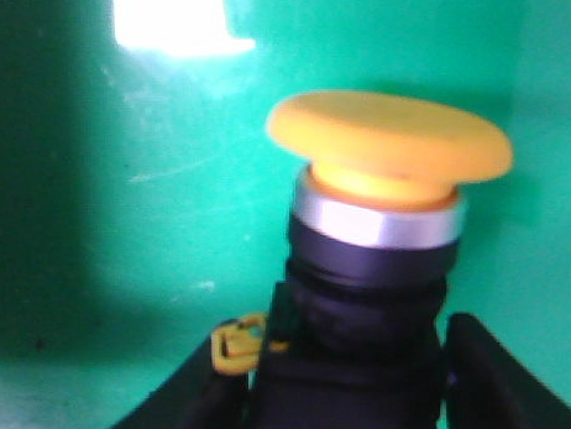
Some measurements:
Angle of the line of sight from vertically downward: 21°
